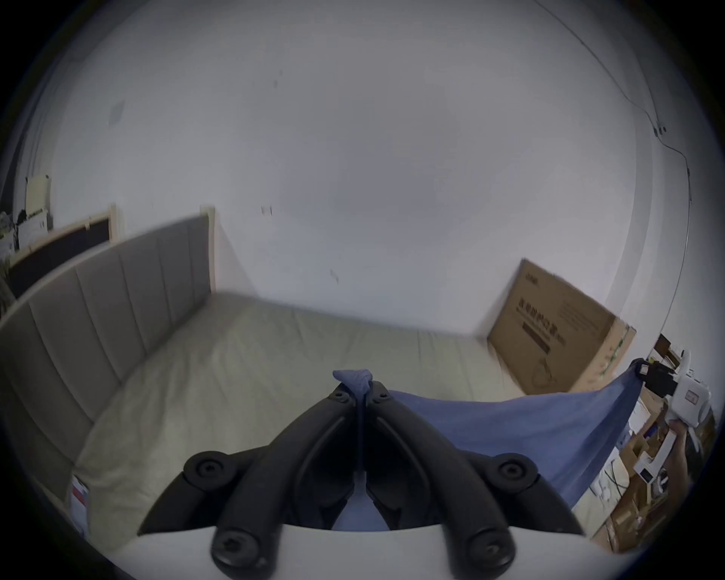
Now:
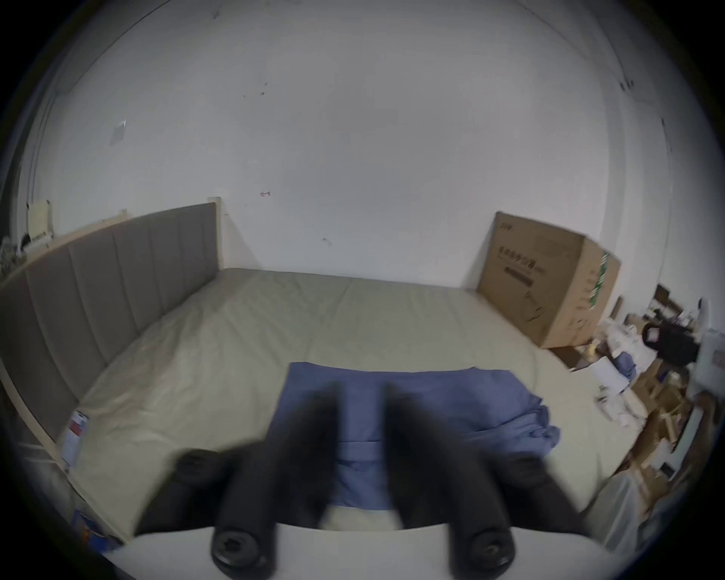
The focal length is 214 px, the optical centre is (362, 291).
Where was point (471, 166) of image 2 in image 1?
[506, 207]
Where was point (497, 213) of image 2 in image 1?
[523, 261]
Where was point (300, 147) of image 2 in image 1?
[313, 160]
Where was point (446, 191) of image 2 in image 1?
[475, 233]
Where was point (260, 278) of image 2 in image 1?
[255, 312]
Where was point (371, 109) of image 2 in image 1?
[405, 124]
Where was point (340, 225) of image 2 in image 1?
[352, 260]
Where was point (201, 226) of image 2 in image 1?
[189, 247]
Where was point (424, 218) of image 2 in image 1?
[447, 261]
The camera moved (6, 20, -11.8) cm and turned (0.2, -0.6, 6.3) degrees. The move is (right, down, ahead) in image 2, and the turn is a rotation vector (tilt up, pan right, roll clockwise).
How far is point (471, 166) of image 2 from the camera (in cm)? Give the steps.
Same point in image 1: (506, 207)
Lens distortion: too large to triangulate
Depth by eye ≈ 92.2 cm
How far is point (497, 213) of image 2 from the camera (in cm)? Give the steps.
Same point in image 1: (523, 261)
Lens distortion: too large to triangulate
Depth by eye ≈ 103.8 cm
